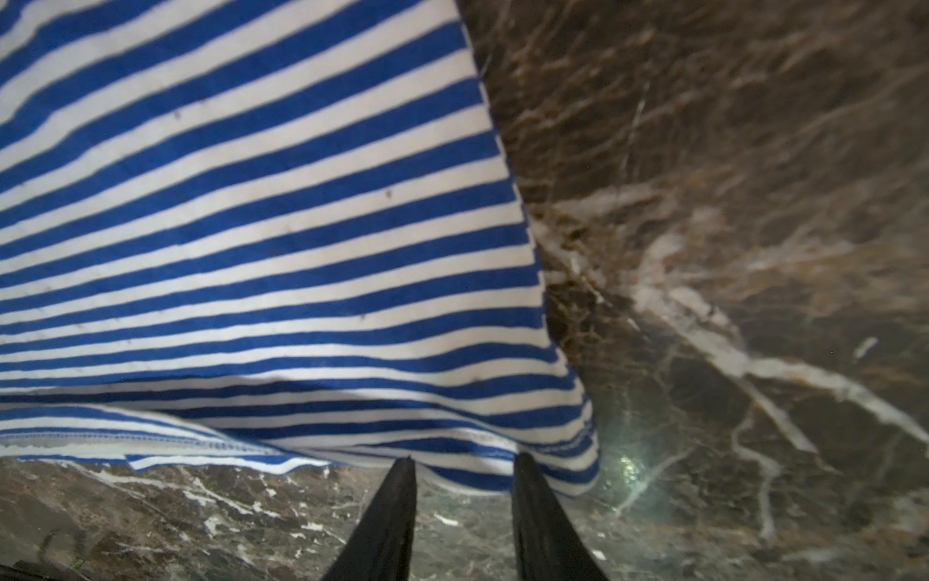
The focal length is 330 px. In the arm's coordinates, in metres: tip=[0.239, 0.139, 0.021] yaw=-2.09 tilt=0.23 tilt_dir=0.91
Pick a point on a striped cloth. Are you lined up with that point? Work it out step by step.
Striped cloth: at (272, 291)
Where the gripper would land: (472, 445)
Offset right in the image ≈ -0.059 m
Offset up in the image ≈ 0.046 m
Image right, in the arm's axes = (cos(yaw), sin(yaw)) = (cos(-2.09), sin(-2.09)) = (-0.496, -0.868)
Image up, in the arm's axes = (-sin(yaw), cos(yaw)) = (0.868, -0.496)
Move = offset right × image right + offset up × image up = -0.059 × (-0.496, -0.868) + 0.046 × (0.868, -0.496) = (0.069, 0.028) m
Target = tip + move = (0.239, 0.139) + (0.069, 0.028) = (0.308, 0.167) m
Length of the move = √(0.069² + 0.028²) = 0.074 m
Lined up (within 0.02 m)? 0.074 ≥ 0.02, so no
